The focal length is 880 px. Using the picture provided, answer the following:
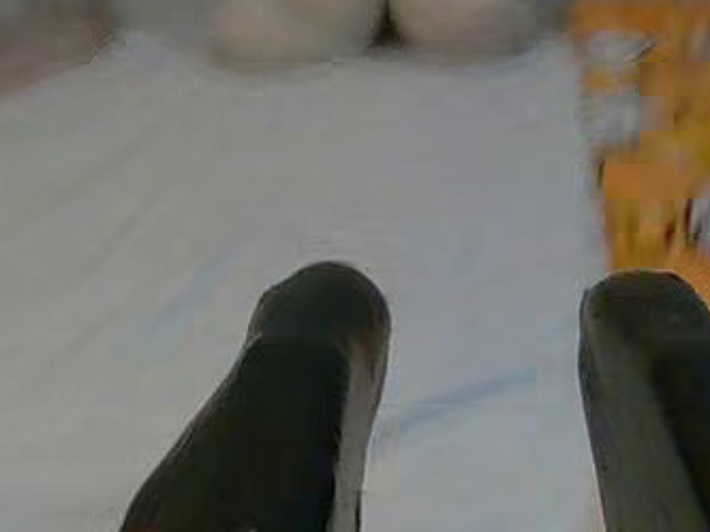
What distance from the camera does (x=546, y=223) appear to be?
656 millimetres

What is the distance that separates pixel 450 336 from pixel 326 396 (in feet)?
1.497

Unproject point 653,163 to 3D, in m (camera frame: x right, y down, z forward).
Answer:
(0.261, -0.089, 0.739)

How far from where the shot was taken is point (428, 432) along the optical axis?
0.442m

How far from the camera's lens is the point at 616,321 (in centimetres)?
9.5

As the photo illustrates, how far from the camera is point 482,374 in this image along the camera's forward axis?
0.481 m

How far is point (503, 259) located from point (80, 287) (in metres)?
0.296

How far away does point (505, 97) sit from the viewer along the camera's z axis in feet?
3.156

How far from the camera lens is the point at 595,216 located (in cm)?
65.8

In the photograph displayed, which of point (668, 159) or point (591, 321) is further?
point (668, 159)

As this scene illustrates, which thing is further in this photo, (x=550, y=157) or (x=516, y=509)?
(x=550, y=157)

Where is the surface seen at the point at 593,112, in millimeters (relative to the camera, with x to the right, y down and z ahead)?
(249, -160, 885)

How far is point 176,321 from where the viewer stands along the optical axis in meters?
0.566

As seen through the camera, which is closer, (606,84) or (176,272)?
(176,272)

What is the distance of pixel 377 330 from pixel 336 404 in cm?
2.6

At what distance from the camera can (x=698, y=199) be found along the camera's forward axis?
2.141 ft

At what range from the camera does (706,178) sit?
69.2 centimetres

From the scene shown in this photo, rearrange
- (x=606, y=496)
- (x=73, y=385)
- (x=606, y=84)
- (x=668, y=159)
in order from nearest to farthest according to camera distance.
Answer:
(x=606, y=496) < (x=73, y=385) < (x=668, y=159) < (x=606, y=84)

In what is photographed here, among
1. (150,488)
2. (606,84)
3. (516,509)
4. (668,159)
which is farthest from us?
(606,84)

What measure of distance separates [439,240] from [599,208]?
13.3 centimetres

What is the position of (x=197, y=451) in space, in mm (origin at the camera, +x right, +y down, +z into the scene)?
(-12, 14, 67)

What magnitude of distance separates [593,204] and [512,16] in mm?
538

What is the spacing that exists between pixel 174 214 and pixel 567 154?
355 millimetres
